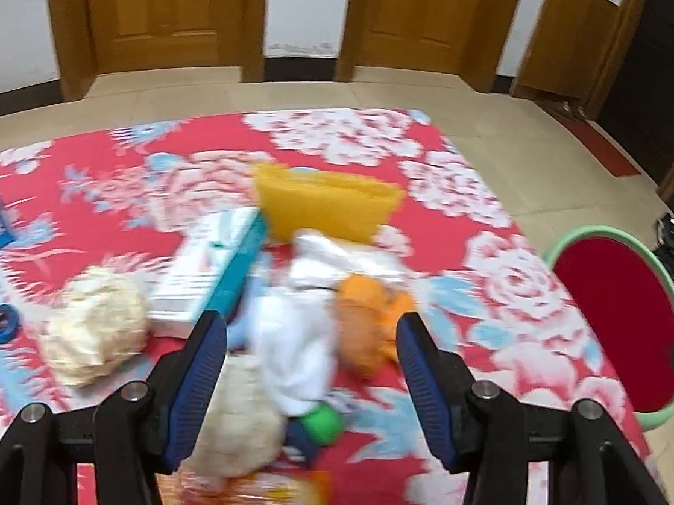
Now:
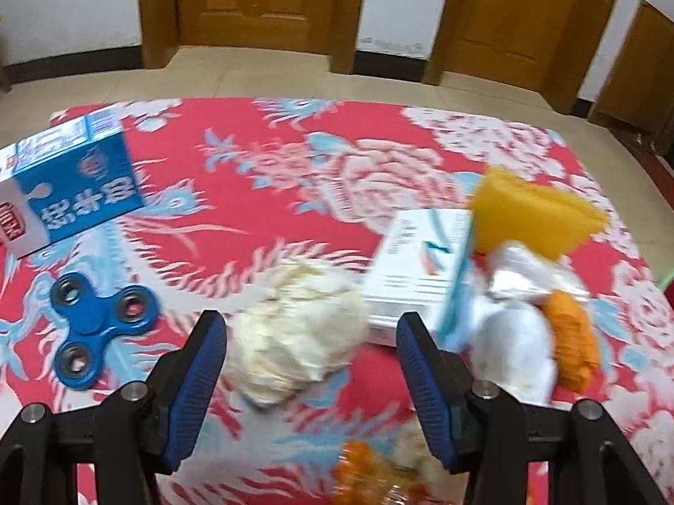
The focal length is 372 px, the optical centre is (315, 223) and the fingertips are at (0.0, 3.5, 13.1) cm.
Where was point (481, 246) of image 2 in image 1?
[281, 239]
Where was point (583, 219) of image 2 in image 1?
[368, 200]
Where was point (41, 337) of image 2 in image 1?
out of view
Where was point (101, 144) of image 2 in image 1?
out of view
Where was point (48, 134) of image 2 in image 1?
out of view
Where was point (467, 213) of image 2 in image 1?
[253, 210]
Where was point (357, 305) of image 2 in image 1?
[125, 302]
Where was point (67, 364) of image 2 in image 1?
out of view
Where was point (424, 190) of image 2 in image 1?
[247, 192]
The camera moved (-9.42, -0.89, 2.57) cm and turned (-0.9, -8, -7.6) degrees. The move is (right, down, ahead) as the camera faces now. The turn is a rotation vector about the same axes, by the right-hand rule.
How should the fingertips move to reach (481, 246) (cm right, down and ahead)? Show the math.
Same point in image 1: (281, 239)
Lens distortion: too large to triangulate
Depth by eye ≈ 22.1 cm
Right of the camera ≈ 10.6 cm
Down from the camera ≈ 1.5 cm
Offset = (right, down, depth) - fingertips = (10.6, 1.5, 22.1) - (0.0, 3.5, 13.1) = (10.6, -2.0, 9.0) cm
Between the fingers? no
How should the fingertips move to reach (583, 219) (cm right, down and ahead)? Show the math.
Same point in image 1: (368, 200)
Lens distortion: too large to triangulate
Depth by eye ≈ 17.0 cm
Right of the camera ≈ 15.1 cm
Down from the camera ≈ -0.2 cm
Offset = (right, down, depth) - fingertips = (15.1, -0.2, 17.0) - (0.0, 3.5, 13.1) = (15.1, -3.7, 3.9) cm
Between the fingers? no
